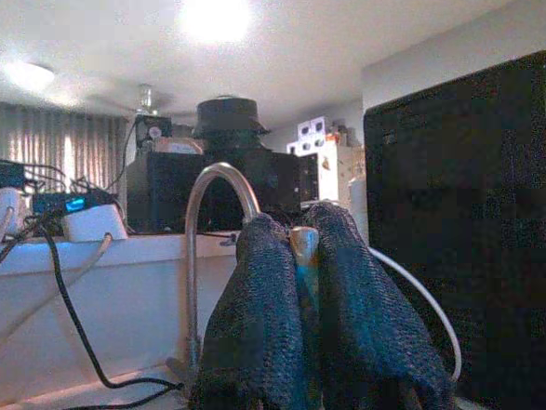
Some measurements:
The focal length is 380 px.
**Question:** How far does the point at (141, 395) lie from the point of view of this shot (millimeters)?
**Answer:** ~527 millimeters

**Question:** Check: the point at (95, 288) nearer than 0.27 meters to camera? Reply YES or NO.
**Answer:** NO

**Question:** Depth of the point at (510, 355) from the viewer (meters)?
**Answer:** ~0.475 meters

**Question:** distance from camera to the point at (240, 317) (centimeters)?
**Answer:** ~6.3 centimeters

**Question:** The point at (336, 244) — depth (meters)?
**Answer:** ~0.077 meters

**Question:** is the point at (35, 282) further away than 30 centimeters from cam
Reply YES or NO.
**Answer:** YES

